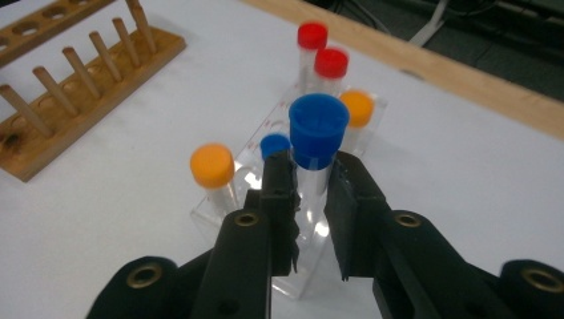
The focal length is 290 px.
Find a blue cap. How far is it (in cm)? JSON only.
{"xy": [318, 110], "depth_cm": 7.1}
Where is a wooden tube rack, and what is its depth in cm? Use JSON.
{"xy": [52, 121], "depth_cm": 28.9}
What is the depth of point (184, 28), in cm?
41.4
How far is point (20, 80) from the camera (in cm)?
34.3
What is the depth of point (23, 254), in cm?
22.8
